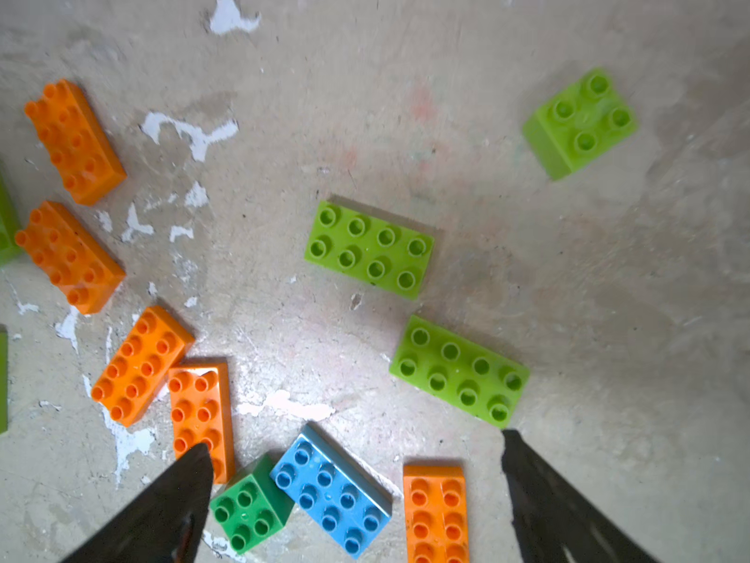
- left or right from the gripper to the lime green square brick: right
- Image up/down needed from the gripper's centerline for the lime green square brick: up
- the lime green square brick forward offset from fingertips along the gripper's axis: 94 millimeters
